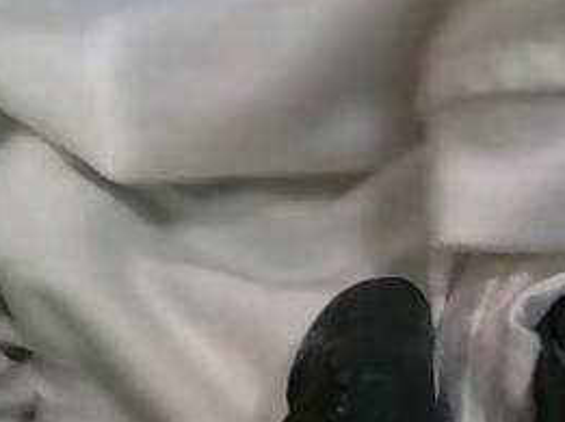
Query: How far from the camera would you say the surface at 442,165 is?
a) 87 millimetres b) 378 millimetres c) 181 millimetres
Result: a
Query: From the camera, how far is the surface at 338,152?
a) 114 millimetres b) 188 millimetres c) 310 millimetres d) 511 millimetres
Result: a
Query: How much distance lies between the surface at 442,165 and the surface at 304,351, point to point, in mm?
Result: 23 millimetres.
